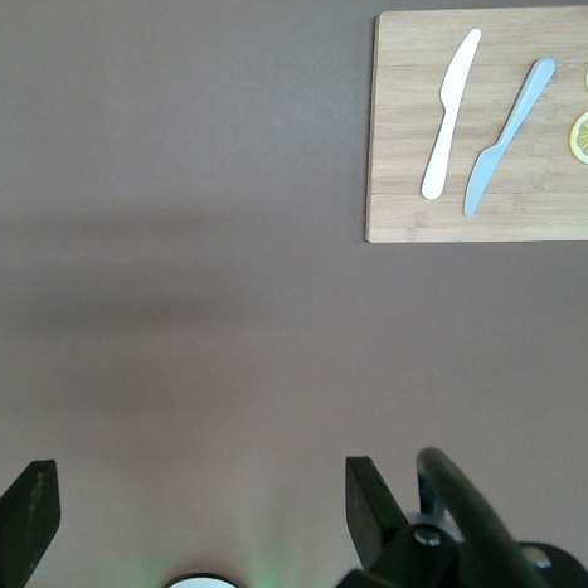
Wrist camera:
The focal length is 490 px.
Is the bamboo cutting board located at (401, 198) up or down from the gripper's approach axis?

up

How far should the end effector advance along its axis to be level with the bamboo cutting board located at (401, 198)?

15.1 inches

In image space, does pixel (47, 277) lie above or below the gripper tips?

above

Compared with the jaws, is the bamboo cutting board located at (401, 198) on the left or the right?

right

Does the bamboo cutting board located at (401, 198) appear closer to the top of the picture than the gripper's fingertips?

yes

